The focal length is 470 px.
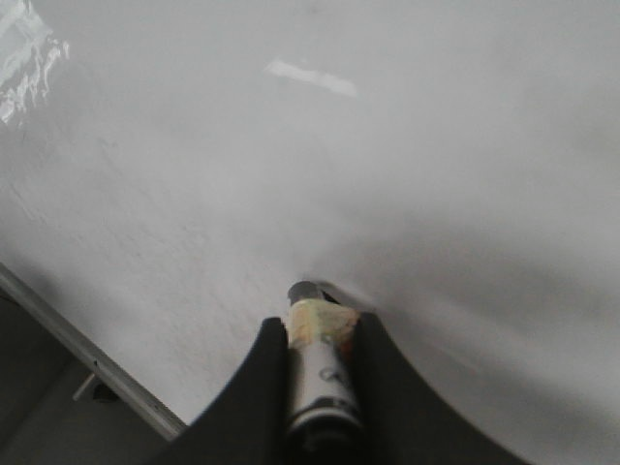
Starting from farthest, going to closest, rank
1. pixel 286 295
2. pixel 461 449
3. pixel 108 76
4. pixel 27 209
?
1. pixel 27 209
2. pixel 108 76
3. pixel 286 295
4. pixel 461 449

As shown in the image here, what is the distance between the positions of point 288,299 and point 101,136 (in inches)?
5.48

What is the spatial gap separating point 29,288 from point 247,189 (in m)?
0.252

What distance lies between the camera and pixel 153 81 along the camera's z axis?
22.5cm

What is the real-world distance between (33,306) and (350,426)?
1.190ft

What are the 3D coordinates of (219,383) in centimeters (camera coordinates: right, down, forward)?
(-5.1, 8.7, 25.7)

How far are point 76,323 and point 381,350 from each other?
298 mm

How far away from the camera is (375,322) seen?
4.06 inches

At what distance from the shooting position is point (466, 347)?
0.183 m

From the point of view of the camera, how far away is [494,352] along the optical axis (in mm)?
178

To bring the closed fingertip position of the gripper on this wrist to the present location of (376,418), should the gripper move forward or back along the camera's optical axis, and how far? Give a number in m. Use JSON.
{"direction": "back", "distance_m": 0.045}

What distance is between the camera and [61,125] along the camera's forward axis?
0.914 feet

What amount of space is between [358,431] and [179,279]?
0.196m

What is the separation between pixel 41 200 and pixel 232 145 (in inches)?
7.09

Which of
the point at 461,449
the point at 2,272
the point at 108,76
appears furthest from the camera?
the point at 2,272

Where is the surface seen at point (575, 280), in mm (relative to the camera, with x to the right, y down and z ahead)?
(85, 19, 155)

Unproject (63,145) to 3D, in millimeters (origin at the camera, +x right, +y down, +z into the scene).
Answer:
(-148, -45, 282)

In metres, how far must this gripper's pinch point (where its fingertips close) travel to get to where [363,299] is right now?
0.084

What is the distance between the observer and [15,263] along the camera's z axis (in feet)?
1.174

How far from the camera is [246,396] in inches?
3.09

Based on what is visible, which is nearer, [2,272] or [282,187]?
[282,187]

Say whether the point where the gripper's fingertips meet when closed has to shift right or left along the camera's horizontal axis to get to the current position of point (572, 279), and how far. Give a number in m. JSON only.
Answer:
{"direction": "right", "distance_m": 0.083}

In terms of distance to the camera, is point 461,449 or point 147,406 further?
point 147,406

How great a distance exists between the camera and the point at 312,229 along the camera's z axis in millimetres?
196

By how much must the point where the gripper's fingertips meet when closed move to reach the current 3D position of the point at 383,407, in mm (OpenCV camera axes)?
(10, -3, -43)

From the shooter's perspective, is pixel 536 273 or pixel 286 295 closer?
pixel 536 273

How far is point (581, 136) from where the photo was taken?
5.71 inches
